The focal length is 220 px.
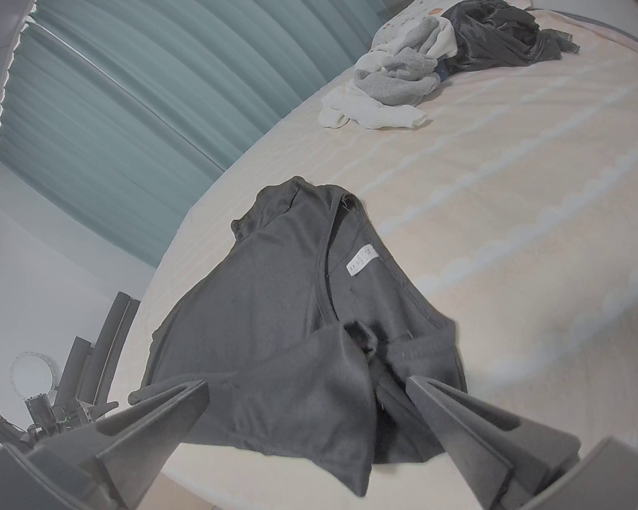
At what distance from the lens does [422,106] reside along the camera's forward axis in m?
0.303

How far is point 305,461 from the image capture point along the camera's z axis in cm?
11.9

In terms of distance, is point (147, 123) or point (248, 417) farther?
point (147, 123)

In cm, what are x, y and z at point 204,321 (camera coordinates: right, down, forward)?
(-19.4, 11.1, 32.9)

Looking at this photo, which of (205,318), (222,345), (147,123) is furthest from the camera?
(147,123)

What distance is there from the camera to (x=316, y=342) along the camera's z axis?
0.150 m

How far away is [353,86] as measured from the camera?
1.191 ft

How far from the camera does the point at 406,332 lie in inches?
5.37

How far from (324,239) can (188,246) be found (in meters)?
0.700

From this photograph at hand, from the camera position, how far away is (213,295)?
14.13 inches

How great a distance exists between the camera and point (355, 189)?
281 mm

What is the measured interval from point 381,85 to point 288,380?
43.1 centimetres

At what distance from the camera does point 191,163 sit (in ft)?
4.857

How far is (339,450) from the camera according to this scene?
94 millimetres

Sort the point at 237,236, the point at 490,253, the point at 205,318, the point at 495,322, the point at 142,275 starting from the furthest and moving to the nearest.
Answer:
1. the point at 142,275
2. the point at 237,236
3. the point at 205,318
4. the point at 490,253
5. the point at 495,322

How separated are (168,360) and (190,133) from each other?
63.20 inches

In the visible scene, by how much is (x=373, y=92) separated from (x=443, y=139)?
0.176 metres

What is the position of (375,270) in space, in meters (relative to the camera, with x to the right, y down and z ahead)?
(0.049, 0.013, 0.186)

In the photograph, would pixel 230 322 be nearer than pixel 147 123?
Yes

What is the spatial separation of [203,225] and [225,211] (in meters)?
0.179

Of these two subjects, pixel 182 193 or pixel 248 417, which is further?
pixel 182 193

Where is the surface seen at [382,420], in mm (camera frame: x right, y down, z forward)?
(40, 98, 106)
